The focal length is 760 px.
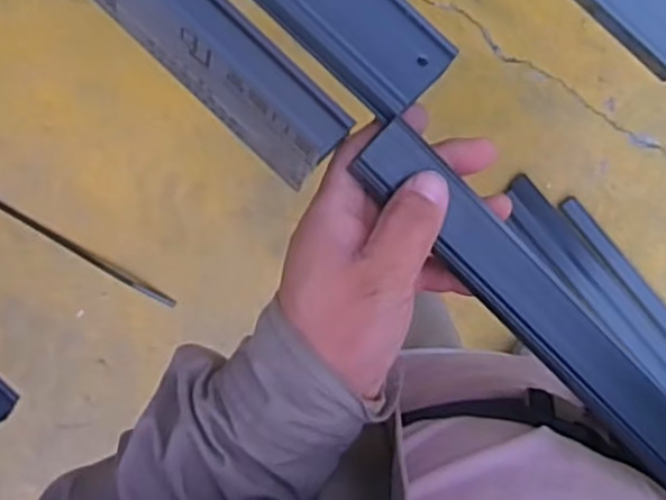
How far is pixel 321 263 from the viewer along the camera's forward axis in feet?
1.111

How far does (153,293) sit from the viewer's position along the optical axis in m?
1.523

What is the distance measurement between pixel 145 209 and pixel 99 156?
0.442ft

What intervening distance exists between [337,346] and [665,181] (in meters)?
1.225

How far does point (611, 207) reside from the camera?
140.0cm

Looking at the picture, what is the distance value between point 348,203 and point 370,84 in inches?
2.30

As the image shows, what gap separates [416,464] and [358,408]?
8.6cm

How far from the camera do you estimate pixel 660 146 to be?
1368mm

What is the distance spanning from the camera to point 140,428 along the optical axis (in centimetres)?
36.9

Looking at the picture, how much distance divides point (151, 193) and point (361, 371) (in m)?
1.247

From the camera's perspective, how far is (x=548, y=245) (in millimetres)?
1418

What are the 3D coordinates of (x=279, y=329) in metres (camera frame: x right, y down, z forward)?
(-0.022, 0.035, 0.346)

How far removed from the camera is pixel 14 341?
155.6cm

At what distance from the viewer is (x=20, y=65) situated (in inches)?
59.98

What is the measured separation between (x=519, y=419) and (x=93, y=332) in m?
1.213

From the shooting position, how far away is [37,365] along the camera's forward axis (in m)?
1.543

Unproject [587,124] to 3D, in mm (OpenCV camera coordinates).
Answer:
(488, -241, 1393)

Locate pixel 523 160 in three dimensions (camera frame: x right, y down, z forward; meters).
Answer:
(0.371, -0.175, 1.427)
